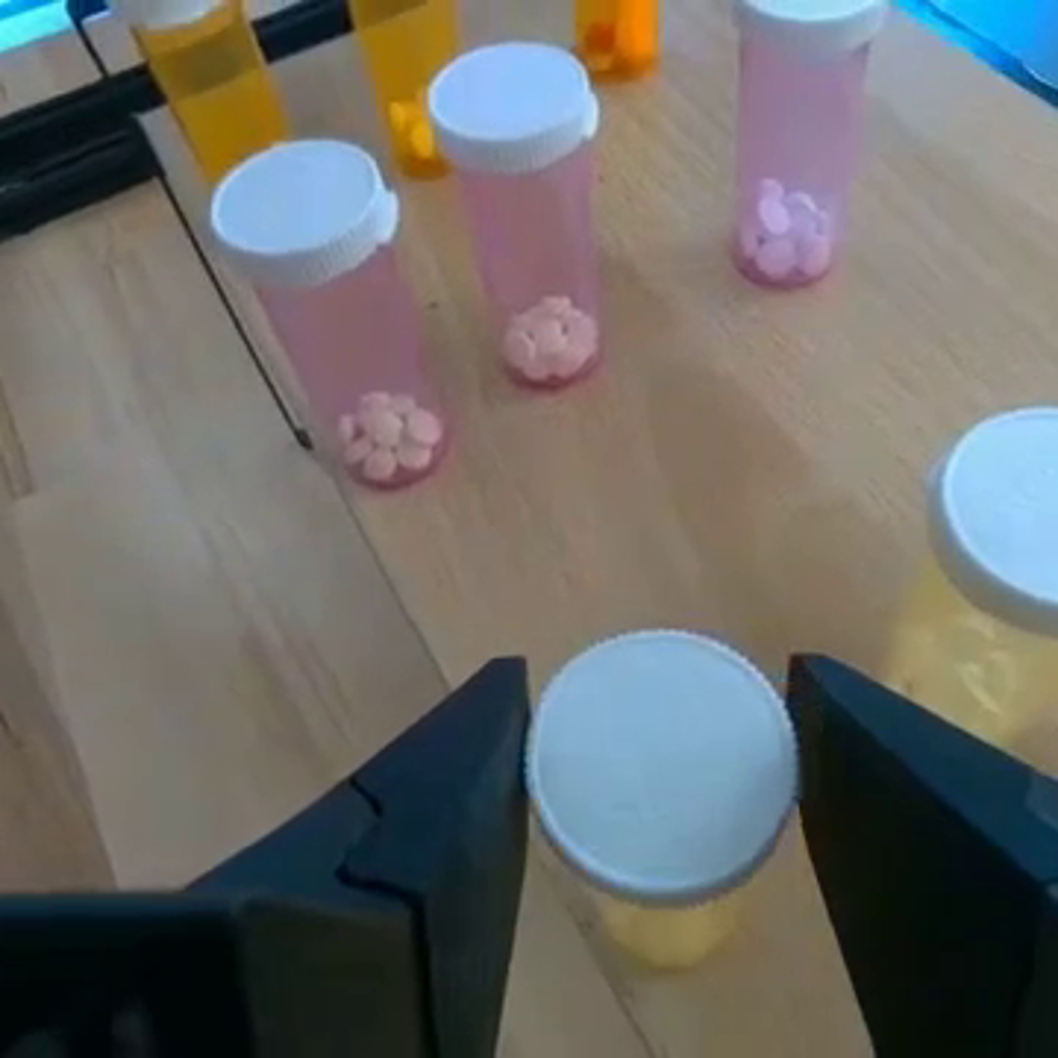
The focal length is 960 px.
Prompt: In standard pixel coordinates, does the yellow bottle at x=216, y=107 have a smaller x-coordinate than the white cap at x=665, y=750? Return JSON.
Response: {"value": "yes"}

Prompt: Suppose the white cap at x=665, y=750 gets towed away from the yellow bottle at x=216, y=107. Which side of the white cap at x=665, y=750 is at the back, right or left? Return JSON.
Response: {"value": "left"}

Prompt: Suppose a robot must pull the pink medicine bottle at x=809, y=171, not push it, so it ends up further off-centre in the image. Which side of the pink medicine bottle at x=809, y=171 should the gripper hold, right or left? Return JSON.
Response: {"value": "right"}

